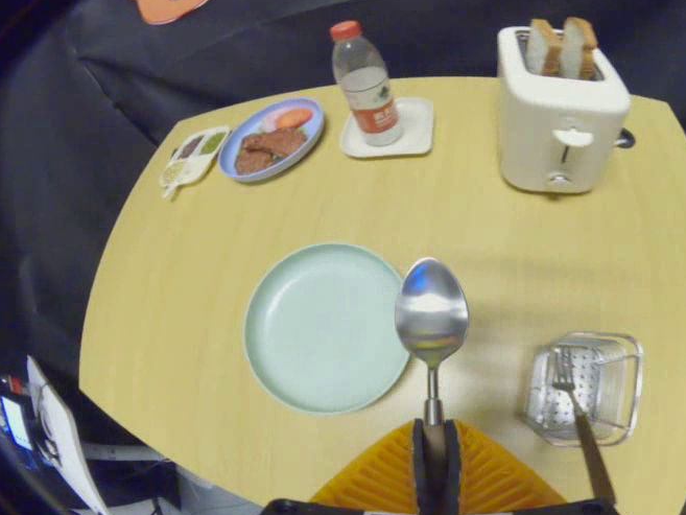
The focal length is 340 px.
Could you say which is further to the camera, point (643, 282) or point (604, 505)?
point (643, 282)

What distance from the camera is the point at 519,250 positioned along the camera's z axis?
336mm

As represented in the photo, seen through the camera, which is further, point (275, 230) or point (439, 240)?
point (275, 230)

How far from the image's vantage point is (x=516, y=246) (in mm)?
340

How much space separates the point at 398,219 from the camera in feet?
1.339

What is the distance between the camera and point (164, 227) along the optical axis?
1.905ft

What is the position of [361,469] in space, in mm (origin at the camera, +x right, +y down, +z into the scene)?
(0, 80, 91)

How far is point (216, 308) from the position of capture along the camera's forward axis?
448 mm

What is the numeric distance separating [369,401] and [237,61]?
2.831 feet

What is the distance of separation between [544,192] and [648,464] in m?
0.404

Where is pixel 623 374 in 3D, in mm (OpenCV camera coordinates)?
(275, 138, 231)

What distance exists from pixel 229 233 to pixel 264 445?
342 mm

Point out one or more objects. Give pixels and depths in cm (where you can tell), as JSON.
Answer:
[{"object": "polished steel spoon", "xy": [431, 317], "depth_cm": 14.2}, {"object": "red cap", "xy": [346, 31], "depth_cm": 29.2}, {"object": "square wire cutlery holder", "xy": [588, 387]}, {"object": "round pale-green plate", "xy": [326, 328], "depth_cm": 37.3}, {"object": "light wooden worktop", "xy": [496, 238], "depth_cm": 35.2}]

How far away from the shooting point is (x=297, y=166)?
0.518 m

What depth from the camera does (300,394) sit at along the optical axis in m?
0.347

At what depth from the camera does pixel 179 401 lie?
414mm

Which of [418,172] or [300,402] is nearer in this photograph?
[300,402]

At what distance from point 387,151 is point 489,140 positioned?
14.7 cm
